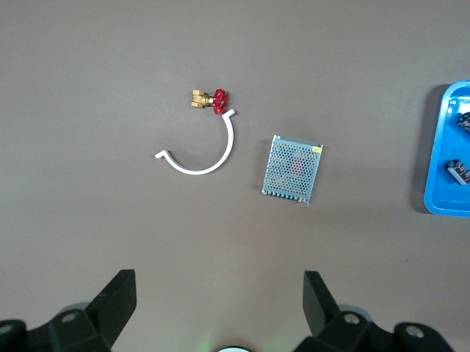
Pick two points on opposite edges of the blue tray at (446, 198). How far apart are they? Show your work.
Real span ≈ 24.9 cm
Opposite edges: (447, 89), (447, 215)
Apparent span = 215 - 89 = 126 px
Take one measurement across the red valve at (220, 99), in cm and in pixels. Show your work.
Real span ≈ 5.1 cm
Opposite edges: (218, 114), (222, 88)
Apparent span = √((222 - 218)² + (114 - 88)²) = 26 px
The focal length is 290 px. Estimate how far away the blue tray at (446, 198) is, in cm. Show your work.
Distance from the camera = focal length · real span / apparent span = 290 · 24.9 / 126 = 57.3 cm
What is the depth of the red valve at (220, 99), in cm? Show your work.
Distance from the camera = focal length · real span / apparent span = 290 · 5.1 / 26 = 56.9 cm
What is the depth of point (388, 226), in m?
0.62
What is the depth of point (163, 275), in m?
0.69
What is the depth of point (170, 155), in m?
0.64
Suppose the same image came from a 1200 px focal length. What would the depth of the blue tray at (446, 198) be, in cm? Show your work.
Distance from the camera = focal length · real span / apparent span = 1200 · 24.9 / 126 = 237.1 cm
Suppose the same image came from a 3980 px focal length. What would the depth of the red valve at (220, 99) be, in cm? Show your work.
Distance from the camera = focal length · real span / apparent span = 3980 · 5.1 / 26 = 780.7 cm
